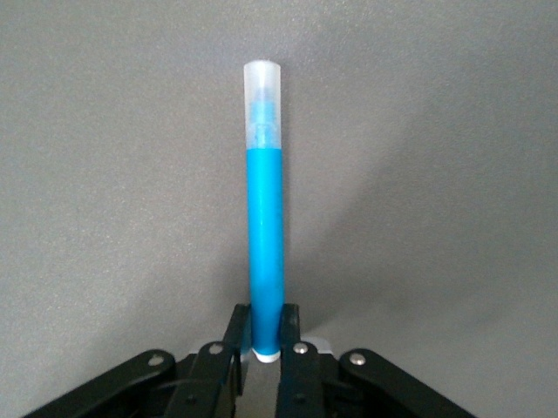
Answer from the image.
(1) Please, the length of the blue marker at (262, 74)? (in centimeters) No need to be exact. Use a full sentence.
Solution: A ruler laid along the blue marker at (262, 74) would read about 12 centimeters.
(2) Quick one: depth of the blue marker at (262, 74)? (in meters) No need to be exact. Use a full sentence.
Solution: Seen from the camera, the blue marker at (262, 74) lies at a depth of 0.13 meters.
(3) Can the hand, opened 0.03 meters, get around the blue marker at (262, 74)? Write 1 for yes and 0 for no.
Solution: 1
